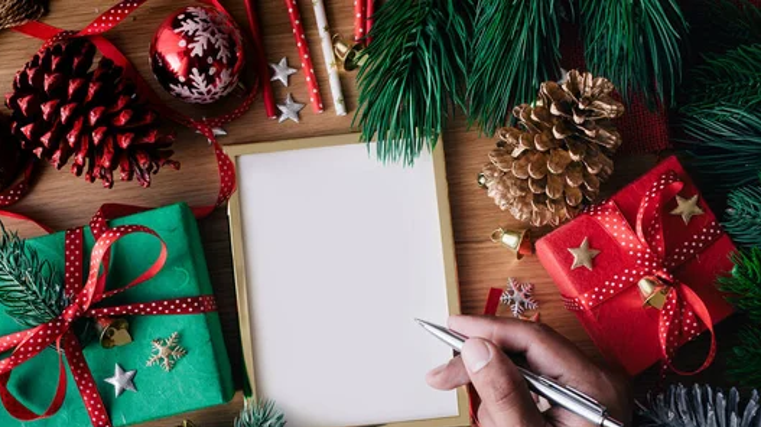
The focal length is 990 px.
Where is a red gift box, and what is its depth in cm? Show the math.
Pixel: (643, 256)
Opposite edges: (634, 374), (663, 160)
Apparent span = sqrt((663 - 634)^2 + (374 - 160)^2) = 216 px
Physical span ≈ 13.2 cm
Distance from the camera = focal length * physical span / apparent span = 990 * 13.2 / 216 = 60.5 cm
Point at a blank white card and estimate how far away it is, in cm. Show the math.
Pixel: (344, 283)
Opposite edges: (321, 139), (370, 424)
Apparent span = sqrt((370 - 321)^2 + (424 - 139)^2) = 289 px
Physical span ≈ 18.8 cm
Distance from the camera = focal length * physical span / apparent span = 990 * 18.8 / 289 = 64.4 cm
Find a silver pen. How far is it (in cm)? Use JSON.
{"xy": [542, 384], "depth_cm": 57.7}
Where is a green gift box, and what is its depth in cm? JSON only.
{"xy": [101, 362], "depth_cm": 61.2}
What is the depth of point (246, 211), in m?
0.645
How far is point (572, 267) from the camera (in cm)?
60.5
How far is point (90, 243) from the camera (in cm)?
61.6
